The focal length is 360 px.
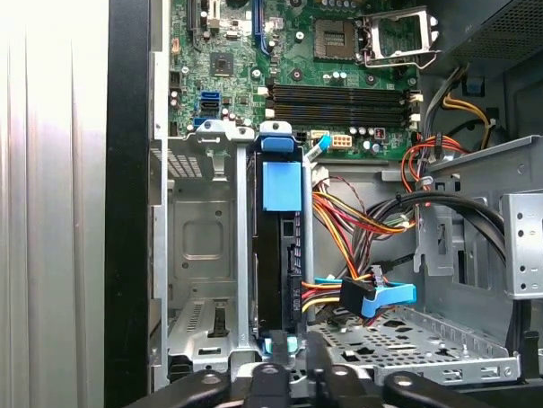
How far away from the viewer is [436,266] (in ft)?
0.995

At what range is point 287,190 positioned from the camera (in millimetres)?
190

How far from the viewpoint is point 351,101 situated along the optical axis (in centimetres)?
34.2

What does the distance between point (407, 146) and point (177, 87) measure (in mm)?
227

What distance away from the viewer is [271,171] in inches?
7.48

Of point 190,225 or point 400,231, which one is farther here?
point 190,225

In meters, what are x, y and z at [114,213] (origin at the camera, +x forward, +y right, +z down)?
(0.162, -0.072, 0.004)

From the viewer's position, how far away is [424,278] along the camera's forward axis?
0.347 meters

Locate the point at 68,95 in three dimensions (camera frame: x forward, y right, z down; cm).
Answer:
(33.2, -19.0, -10.2)

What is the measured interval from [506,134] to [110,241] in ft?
1.310

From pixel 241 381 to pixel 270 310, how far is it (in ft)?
0.269

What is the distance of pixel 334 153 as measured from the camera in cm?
34.5

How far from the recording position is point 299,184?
0.192 m

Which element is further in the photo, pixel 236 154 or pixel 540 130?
pixel 540 130

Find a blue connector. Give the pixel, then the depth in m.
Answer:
(376, 298), 0.160 m

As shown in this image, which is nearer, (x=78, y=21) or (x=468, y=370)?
(x=468, y=370)

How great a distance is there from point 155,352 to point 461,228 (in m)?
0.288

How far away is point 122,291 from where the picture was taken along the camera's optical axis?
0.523 feet
